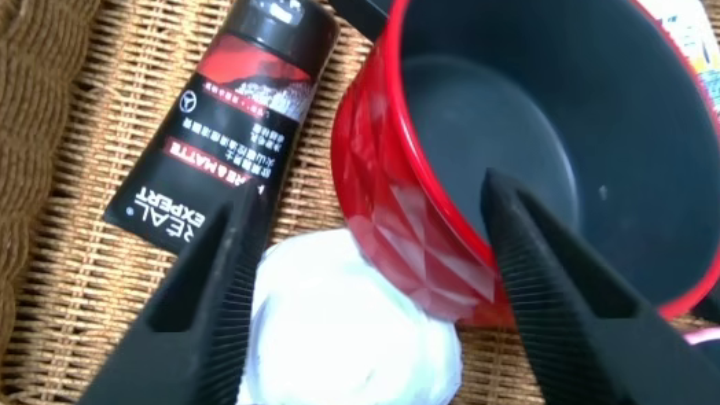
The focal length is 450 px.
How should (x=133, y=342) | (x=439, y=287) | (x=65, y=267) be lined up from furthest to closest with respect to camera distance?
1. (x=65, y=267)
2. (x=439, y=287)
3. (x=133, y=342)

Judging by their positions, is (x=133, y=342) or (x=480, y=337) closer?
(x=133, y=342)

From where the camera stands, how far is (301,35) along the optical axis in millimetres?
188

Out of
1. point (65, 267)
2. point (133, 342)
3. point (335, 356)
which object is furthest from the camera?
point (65, 267)

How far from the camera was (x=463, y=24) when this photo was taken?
0.606 feet

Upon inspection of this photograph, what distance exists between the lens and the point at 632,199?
0.188 meters

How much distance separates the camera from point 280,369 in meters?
0.175

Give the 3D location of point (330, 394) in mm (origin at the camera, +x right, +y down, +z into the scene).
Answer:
(-12, 78, 178)

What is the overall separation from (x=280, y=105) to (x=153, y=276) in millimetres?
104

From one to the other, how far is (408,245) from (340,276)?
4.6cm

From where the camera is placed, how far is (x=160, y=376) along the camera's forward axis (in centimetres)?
6.7

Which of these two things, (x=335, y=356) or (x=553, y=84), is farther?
(x=553, y=84)

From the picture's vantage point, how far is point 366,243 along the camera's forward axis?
6.62 inches

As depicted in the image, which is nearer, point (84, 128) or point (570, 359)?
point (570, 359)

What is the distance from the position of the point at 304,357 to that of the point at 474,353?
95mm

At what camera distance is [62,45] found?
19.2cm

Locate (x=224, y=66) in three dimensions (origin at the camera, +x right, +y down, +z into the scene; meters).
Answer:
(-0.057, -0.057, 0.184)

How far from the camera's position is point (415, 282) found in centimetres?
16.2

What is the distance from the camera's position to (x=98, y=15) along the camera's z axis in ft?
0.714

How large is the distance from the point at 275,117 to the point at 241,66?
0.083 ft

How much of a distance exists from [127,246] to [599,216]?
0.216m

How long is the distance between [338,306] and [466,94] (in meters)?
0.109

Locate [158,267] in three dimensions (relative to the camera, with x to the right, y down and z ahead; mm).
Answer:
(-98, 31, 210)
